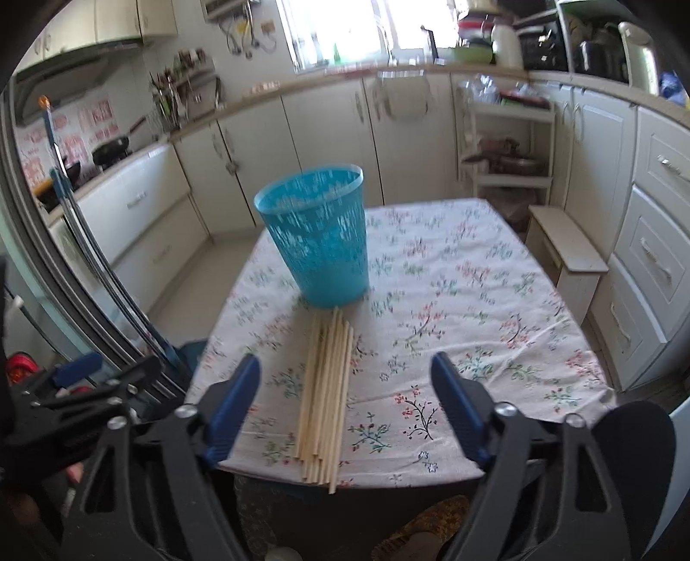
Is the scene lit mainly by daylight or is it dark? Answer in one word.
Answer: Daylight
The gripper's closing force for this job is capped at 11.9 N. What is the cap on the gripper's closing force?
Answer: The closing force is capped at 11.9 N.
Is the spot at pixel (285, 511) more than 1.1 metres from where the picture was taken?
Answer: No
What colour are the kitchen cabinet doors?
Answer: White or off-white
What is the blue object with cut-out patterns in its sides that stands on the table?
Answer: It is a plastic basket, like a waste-paper bin.
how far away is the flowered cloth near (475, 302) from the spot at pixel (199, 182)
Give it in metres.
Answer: 1.520 metres
